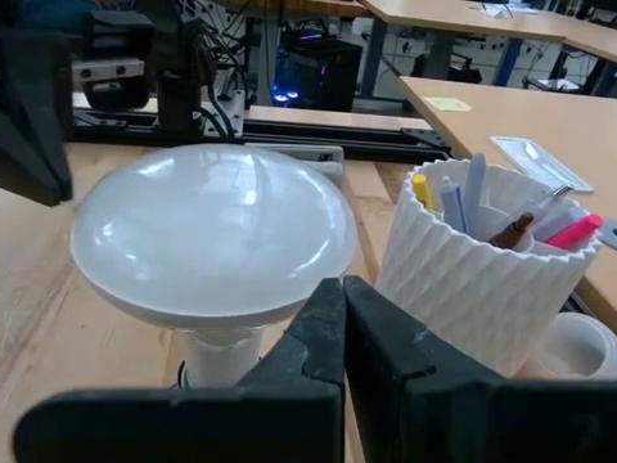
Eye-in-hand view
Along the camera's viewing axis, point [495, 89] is 1.016 metres out.
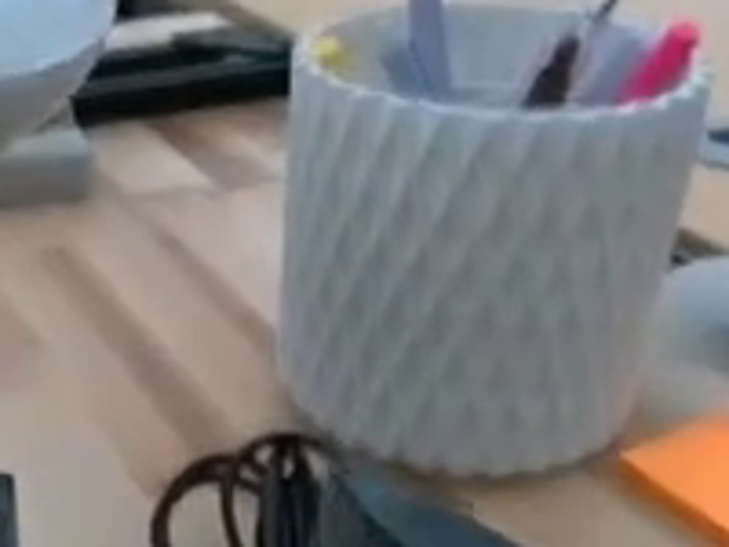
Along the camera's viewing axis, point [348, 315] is 0.369 metres out.
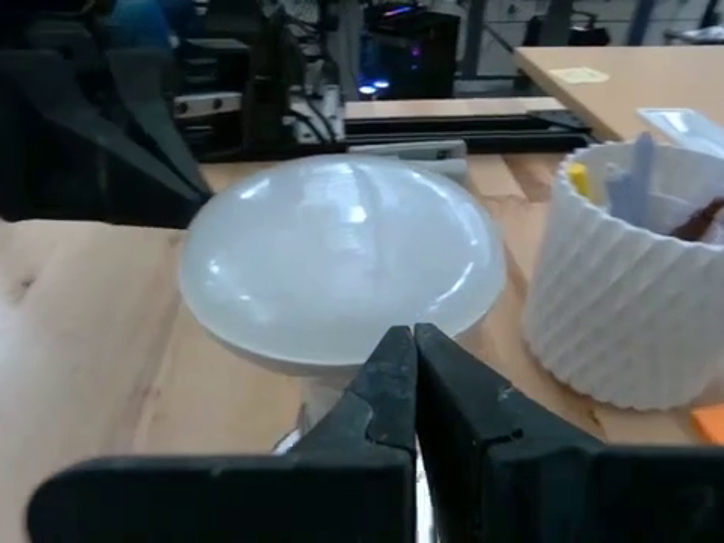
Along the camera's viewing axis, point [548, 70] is 0.847 metres out.
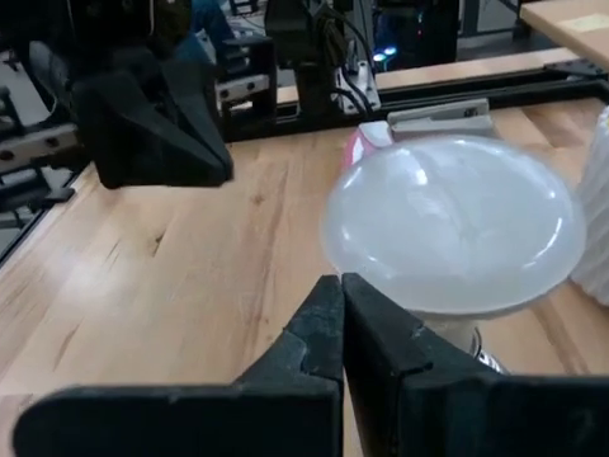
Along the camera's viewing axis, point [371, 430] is 0.078 metres out.
